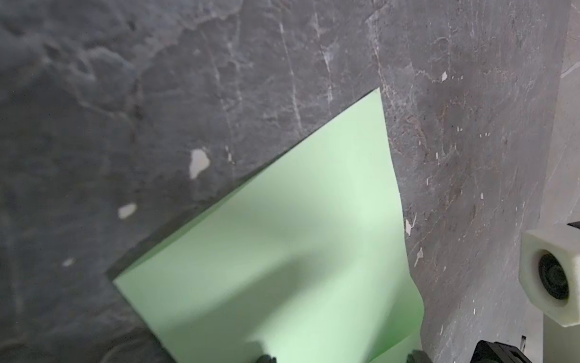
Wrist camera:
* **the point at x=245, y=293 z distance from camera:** 8.8 centimetres
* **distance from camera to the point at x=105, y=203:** 6.5 centimetres
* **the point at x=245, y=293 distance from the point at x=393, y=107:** 8.8 centimetres
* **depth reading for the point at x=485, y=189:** 23.7 centimetres
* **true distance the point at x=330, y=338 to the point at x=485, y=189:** 19.4 centimetres
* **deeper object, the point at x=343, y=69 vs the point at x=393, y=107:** the point at x=393, y=107
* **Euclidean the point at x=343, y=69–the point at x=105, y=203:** 7.5 centimetres
